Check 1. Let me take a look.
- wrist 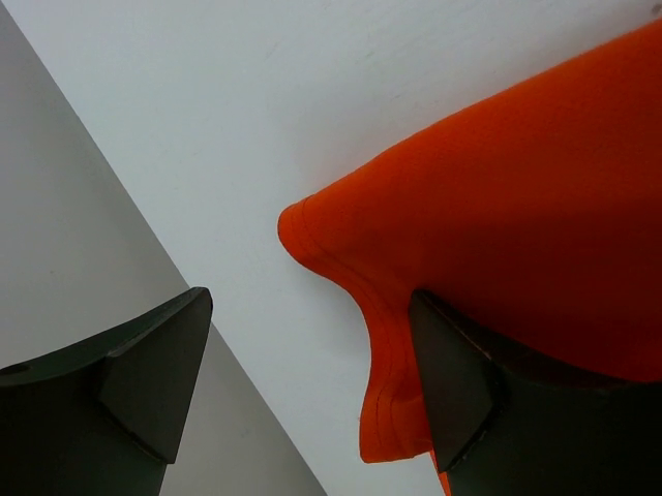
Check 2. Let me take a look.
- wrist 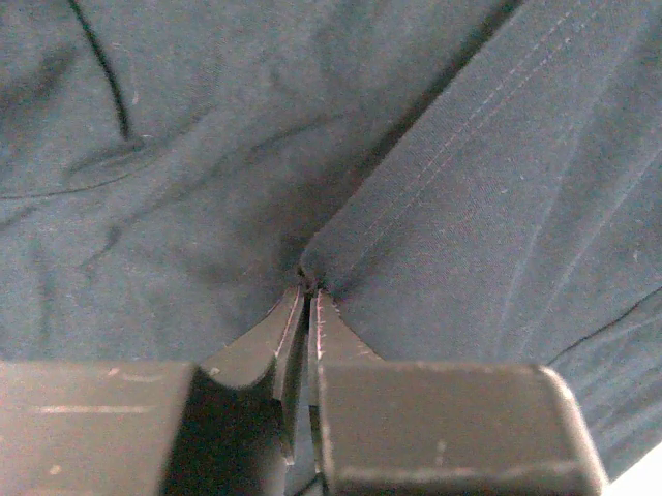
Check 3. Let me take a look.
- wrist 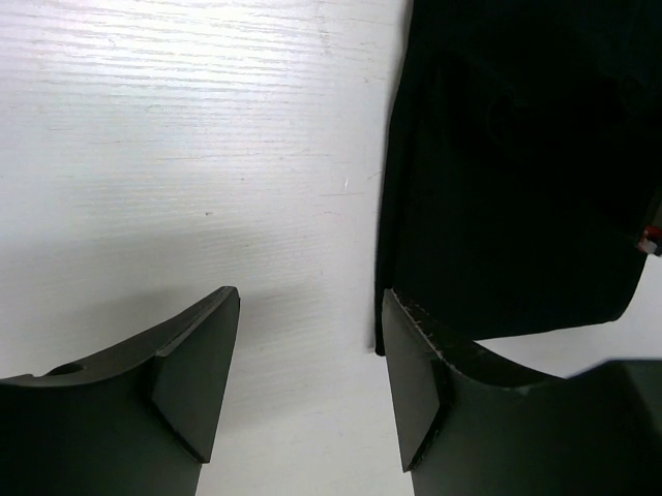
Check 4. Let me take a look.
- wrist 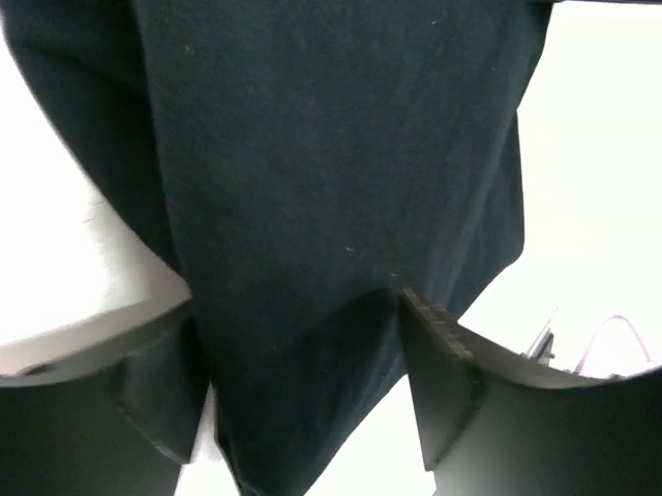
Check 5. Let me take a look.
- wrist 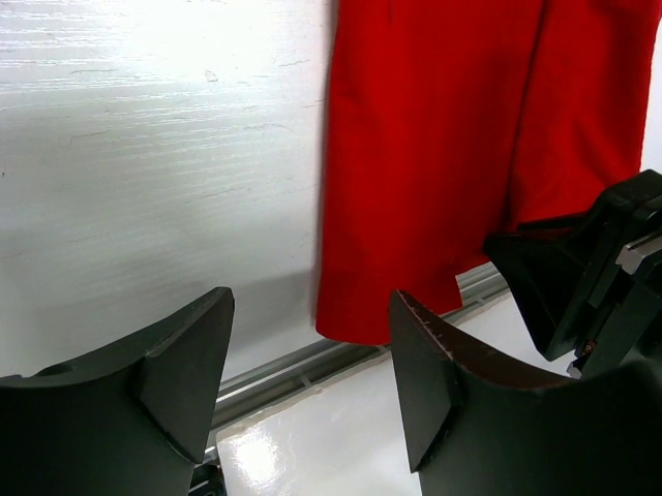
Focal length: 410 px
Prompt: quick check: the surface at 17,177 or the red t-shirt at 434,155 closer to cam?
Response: Looks like the surface at 17,177.

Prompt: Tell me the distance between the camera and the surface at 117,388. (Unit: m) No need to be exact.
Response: About 0.07 meters.

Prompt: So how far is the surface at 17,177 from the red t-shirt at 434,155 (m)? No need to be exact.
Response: About 0.16 meters, straight-line.

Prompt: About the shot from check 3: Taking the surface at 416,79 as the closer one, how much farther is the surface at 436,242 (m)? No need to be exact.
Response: It's 0.03 meters farther away.

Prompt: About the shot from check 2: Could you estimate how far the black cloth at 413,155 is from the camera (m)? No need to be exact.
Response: Depth: 0.16 meters.

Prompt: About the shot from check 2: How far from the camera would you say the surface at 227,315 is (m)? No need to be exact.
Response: Depth: 0.11 meters.

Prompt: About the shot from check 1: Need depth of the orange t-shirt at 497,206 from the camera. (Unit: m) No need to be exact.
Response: Roughly 0.10 meters from the viewpoint.

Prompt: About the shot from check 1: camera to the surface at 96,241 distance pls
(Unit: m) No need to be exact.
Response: It's 0.33 meters away.

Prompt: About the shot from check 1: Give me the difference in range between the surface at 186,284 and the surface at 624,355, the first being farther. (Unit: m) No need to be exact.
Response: by 0.24 meters

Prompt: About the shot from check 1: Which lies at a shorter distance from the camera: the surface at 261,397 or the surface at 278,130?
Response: The closer one is the surface at 278,130.

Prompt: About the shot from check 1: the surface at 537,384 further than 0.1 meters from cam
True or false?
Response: false

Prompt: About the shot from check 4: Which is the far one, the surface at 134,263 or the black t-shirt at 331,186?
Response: The black t-shirt at 331,186.

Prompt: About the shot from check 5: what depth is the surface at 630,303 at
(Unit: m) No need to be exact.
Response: 0.16 meters, roughly.

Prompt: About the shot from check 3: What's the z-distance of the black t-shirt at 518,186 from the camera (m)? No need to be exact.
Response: The black t-shirt at 518,186 sits about 0.28 meters away.

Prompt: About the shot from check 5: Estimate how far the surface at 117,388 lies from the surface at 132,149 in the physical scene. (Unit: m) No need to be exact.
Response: 0.08 meters or so.

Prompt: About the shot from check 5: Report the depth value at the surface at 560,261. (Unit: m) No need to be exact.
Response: Close to 0.19 meters.

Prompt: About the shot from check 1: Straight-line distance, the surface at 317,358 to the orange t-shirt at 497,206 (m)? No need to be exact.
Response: Looks like 0.16 meters.

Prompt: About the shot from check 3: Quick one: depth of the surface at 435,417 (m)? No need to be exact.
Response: I'd say 0.07 meters.

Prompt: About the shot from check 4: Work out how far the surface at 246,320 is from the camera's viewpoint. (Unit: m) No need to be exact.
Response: Maybe 0.12 meters.

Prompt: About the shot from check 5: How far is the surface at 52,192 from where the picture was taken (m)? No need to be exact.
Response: Approximately 0.12 meters.

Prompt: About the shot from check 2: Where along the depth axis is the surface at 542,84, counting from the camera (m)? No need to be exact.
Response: It's roughly 0.16 meters from the lens.

